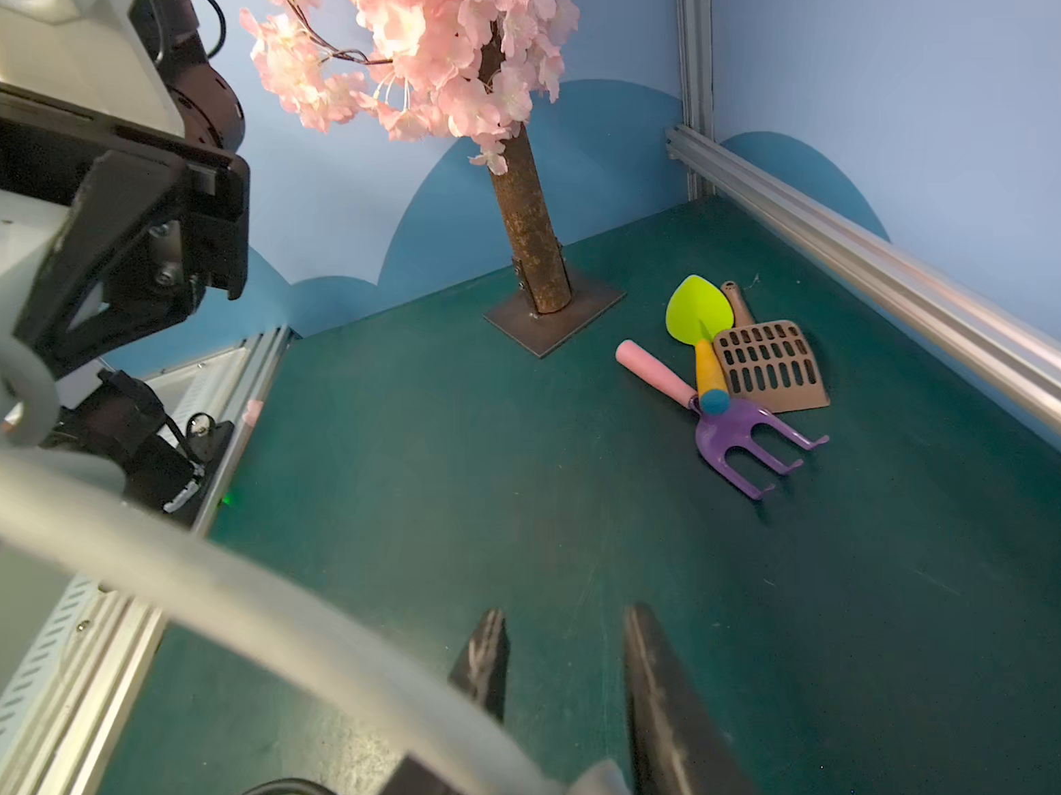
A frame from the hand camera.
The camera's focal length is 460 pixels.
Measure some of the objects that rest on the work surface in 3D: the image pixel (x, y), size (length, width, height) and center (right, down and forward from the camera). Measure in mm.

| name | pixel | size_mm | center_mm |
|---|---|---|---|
| brown slotted scoop | [772, 365] | [113, 79, 24] | [226, -36, 435] |

